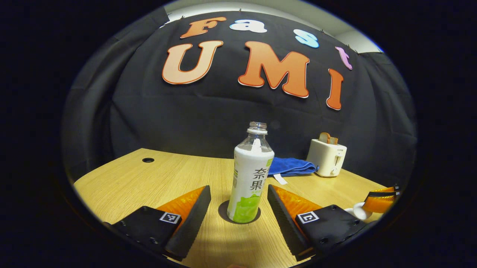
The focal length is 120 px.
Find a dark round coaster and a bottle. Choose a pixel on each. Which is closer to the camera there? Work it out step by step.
Dark round coaster: pixel (222, 207), depth ~ 21.0 cm
Bottle: pixel (254, 155), depth ~ 13.7 cm
Comparison: 13.7 < 21.0
Answer: bottle
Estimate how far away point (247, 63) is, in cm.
43.9
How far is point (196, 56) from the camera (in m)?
0.42
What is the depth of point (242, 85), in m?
0.46
